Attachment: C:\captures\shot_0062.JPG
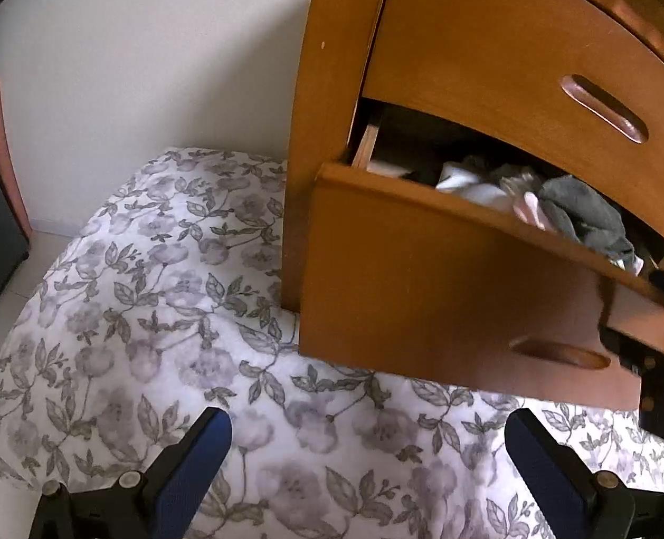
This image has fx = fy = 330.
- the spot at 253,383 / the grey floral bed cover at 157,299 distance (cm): 18
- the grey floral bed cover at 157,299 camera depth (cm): 39
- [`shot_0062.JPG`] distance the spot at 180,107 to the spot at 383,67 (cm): 62
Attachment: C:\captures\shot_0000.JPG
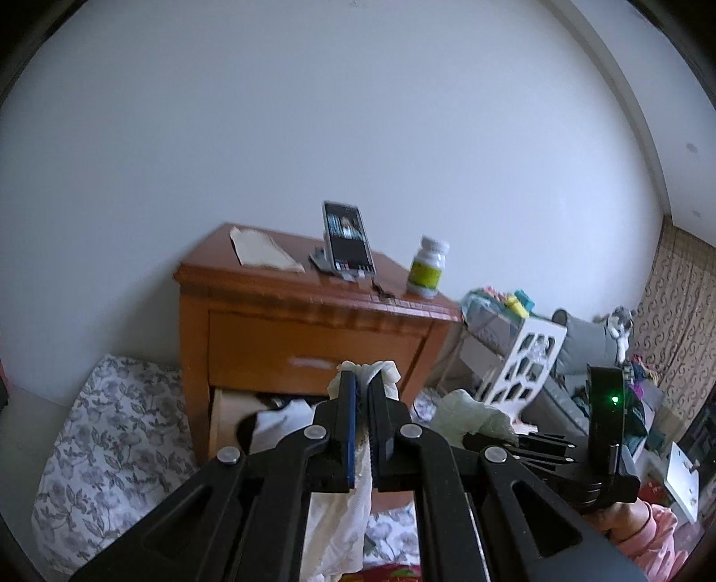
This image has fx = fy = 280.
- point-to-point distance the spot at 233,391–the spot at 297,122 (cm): 68
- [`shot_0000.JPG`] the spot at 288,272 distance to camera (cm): 40
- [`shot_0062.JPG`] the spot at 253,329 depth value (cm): 38
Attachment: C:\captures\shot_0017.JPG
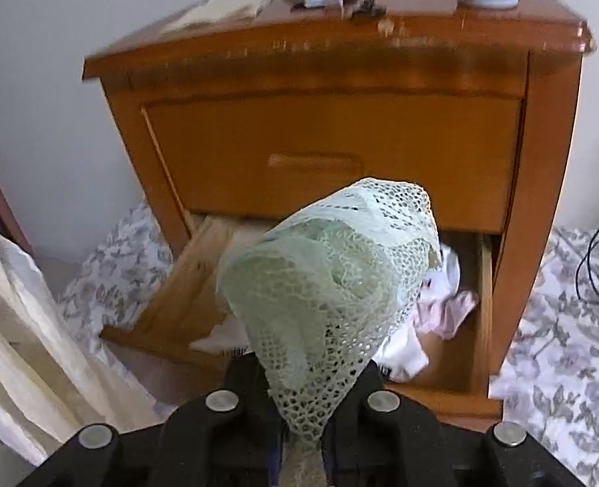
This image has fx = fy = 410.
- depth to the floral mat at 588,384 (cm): 48
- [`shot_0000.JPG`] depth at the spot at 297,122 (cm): 58
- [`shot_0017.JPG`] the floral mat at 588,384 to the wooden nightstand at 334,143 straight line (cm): 52
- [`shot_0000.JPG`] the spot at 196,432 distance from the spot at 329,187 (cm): 67
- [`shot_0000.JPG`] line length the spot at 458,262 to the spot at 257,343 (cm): 74
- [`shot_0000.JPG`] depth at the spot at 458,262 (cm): 90
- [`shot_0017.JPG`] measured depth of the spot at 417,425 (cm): 7
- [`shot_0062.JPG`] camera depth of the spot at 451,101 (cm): 21
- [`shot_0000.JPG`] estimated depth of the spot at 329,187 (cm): 69
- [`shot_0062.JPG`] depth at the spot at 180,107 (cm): 62
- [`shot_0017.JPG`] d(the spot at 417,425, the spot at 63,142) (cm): 130
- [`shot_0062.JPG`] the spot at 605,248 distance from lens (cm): 19
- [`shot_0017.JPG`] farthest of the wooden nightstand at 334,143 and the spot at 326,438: wooden nightstand at 334,143
